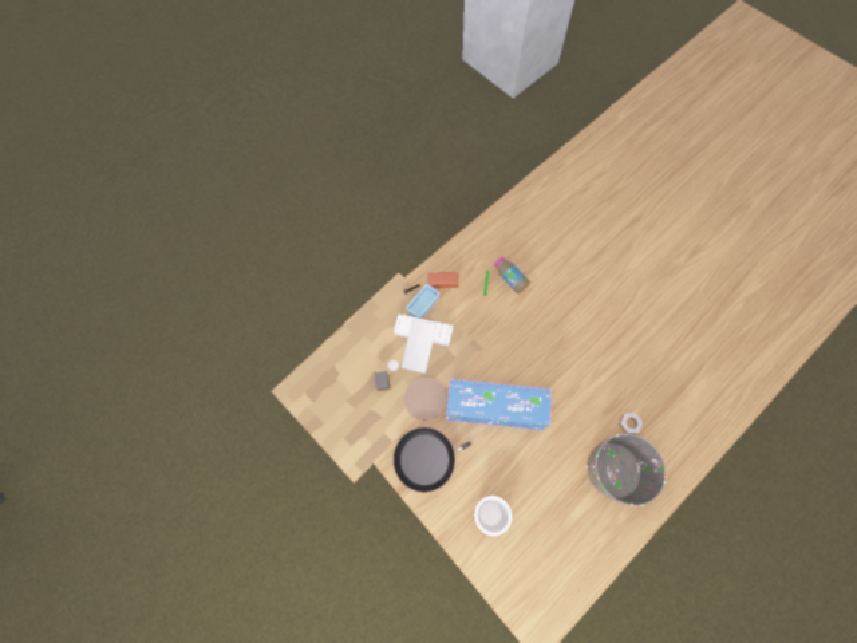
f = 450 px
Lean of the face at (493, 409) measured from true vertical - 90 degrees
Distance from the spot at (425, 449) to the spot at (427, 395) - 11.2 cm
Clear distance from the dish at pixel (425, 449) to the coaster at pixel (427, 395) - 2.3 cm
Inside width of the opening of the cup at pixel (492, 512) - 5.9 cm
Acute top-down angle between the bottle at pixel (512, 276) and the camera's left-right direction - 52 degrees
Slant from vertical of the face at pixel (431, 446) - 90 degrees
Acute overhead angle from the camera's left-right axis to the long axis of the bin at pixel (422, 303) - 52 degrees
